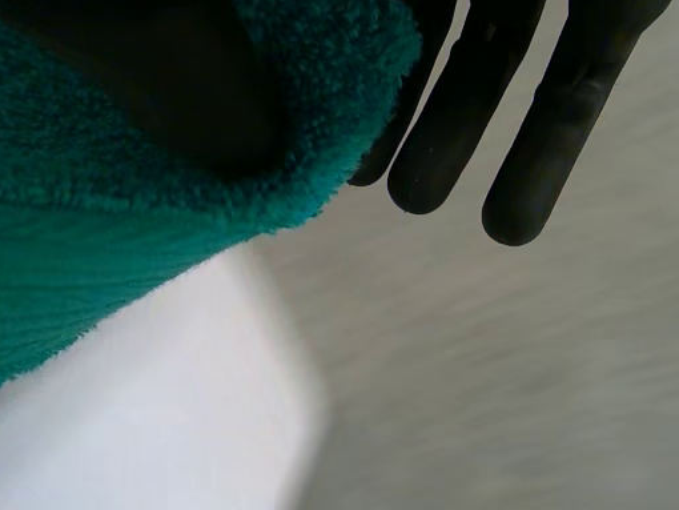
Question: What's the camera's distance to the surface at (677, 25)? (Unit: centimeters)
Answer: About 47.4 centimeters.

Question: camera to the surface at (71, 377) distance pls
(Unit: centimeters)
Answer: About 34.0 centimeters.

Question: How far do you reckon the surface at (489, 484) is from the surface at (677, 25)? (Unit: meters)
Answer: About 0.562 meters.

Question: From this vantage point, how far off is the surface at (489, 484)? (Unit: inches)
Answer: About 26.6 inches.

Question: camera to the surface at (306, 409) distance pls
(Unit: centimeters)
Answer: About 59.8 centimeters.

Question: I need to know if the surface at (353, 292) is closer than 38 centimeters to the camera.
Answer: Nope.

